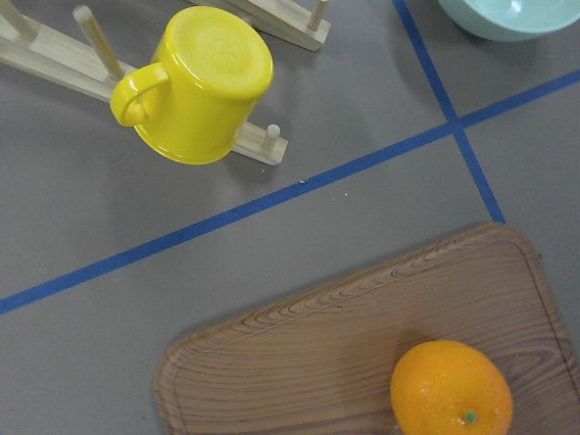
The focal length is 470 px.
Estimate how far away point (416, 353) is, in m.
0.316
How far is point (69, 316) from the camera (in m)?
0.338
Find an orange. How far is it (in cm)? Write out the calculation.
Position in the image: (448, 391)
Edges: (390, 387), (508, 387)
Size in the image = 508 - 390 = 118 px
Physical size ≈ 7.2 cm
Distance = focal length × physical size / size in the image = 470 × 7.2 / 118 = 28.7 cm
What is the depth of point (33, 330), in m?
0.334
